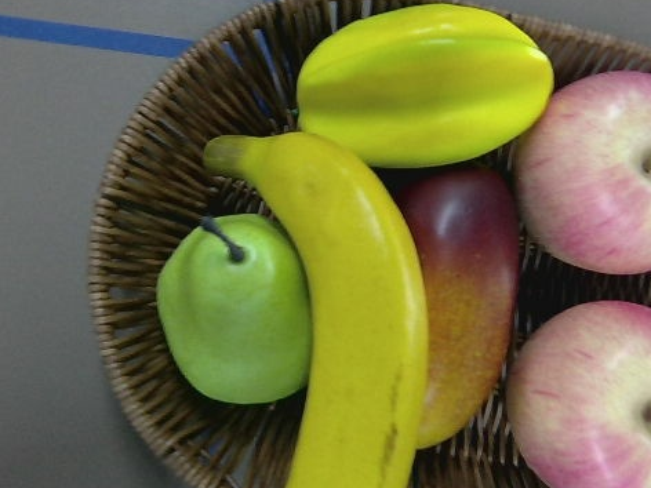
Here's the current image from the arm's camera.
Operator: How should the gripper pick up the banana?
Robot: Grip it gently across the middle of its curved body, and avoid squeezing hard in case it bruises.
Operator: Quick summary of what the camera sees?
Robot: A brown woven basket holding a green pear, a banana, a ridged yellow-green starfruit, a red and yellow mango and two pinkish apples, seen from above.
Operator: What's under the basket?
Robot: It's on a plain grey surface with a blue stripe at the upper left.
Operator: How far is the pear at (235, 320) to the starfruit at (425, 84), in mm? Leave out the unit.
Robot: 102
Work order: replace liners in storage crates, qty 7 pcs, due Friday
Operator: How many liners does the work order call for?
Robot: 7 pcs
